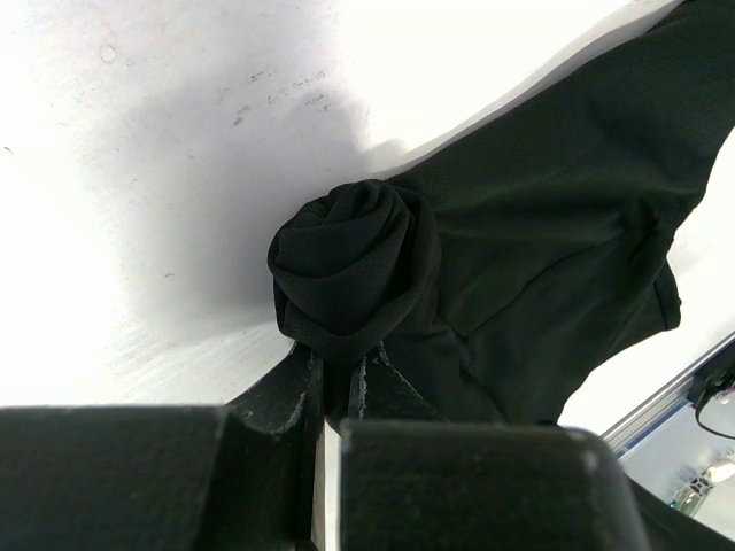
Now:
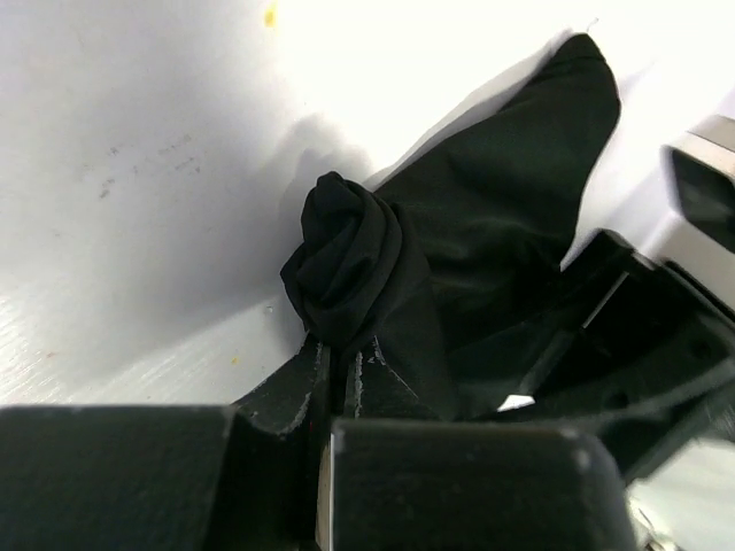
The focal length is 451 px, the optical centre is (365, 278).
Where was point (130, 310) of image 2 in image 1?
[242, 242]
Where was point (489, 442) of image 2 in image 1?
on the gripper
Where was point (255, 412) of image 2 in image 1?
on the gripper
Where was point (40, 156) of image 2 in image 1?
[189, 76]
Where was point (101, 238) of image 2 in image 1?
[229, 165]
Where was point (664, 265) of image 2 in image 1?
moved
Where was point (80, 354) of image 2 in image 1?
[193, 278]
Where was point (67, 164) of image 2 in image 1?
[210, 87]
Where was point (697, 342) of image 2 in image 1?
out of view
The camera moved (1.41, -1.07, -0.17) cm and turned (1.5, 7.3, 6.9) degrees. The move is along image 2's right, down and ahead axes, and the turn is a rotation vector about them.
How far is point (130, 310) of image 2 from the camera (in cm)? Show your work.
In image 1: (242, 242)
Lens distortion: small
Without the rotation = (242, 242) rotated by (-1.5, -7.3, -6.9) degrees = (175, 272)
Disparity in x = 175 - 130 = 45 px
Pixels from centre = 175 - 365 = -190 px
Depth = (focal length * move right - pixels from centre * move ahead) / disparity = (451 * 1.41 - (-190) * (-0.17)) / 45 = (635.91 - 32.3) / 45 = 603.61 / 45 = 13.4 cm
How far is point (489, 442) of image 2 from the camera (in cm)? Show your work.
In image 1: it moves with the camera, so can't triangulate
Depth: about 3.2 cm
